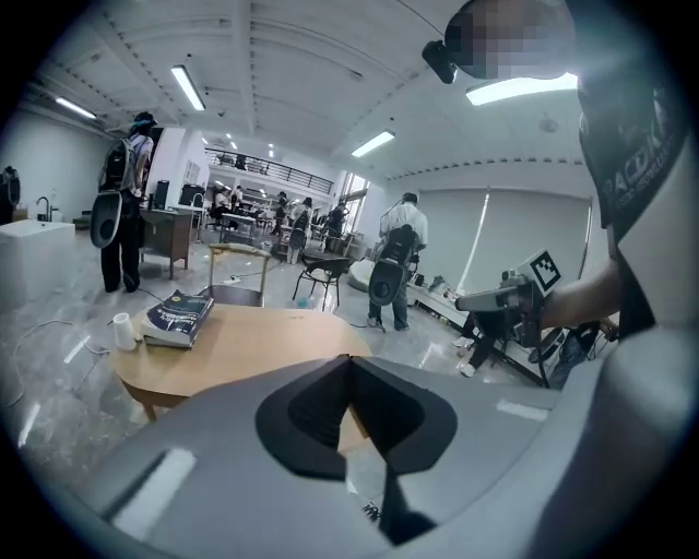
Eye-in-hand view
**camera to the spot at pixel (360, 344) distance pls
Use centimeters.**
Looks like 74 centimeters.

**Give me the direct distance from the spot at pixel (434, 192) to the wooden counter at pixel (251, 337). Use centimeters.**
425 centimeters

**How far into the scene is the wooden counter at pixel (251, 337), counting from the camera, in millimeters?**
I'd estimate 558 millimeters.

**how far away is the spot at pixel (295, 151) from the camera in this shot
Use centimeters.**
Approximately 326 centimeters.

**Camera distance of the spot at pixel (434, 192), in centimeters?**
Depth: 334 centimeters.

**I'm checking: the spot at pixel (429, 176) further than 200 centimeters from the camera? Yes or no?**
yes

